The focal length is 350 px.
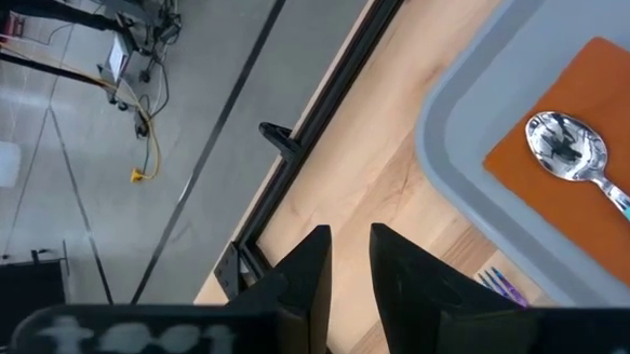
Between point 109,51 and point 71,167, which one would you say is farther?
point 71,167

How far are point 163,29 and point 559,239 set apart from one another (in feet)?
9.907

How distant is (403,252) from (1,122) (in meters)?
6.691

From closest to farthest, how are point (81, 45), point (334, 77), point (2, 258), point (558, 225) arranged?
1. point (558, 225)
2. point (334, 77)
3. point (81, 45)
4. point (2, 258)

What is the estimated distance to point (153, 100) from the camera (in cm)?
271.5

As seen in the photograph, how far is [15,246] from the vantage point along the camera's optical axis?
188.80 inches

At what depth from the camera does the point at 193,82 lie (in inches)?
92.63

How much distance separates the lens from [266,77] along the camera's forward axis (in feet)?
6.078

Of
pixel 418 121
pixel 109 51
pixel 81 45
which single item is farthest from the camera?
pixel 81 45

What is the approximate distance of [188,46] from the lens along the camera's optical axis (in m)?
2.464

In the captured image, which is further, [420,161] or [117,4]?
[117,4]

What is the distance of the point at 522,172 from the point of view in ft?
0.885

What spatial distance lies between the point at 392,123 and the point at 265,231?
22.5cm

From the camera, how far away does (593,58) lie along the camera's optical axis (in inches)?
9.42

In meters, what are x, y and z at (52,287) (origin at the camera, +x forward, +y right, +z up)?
(3.419, -2.567, -1.083)

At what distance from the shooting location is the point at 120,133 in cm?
305.4

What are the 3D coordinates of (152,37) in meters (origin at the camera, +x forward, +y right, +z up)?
(2.807, -1.296, 1.118)

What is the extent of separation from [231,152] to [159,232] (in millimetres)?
924

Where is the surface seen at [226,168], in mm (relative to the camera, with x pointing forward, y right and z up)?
(2002, -504, 46)

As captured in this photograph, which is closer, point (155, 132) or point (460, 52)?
point (460, 52)

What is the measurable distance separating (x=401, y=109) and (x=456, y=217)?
0.121 meters

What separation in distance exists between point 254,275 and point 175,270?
2.027 m

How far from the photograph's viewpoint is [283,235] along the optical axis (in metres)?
0.448
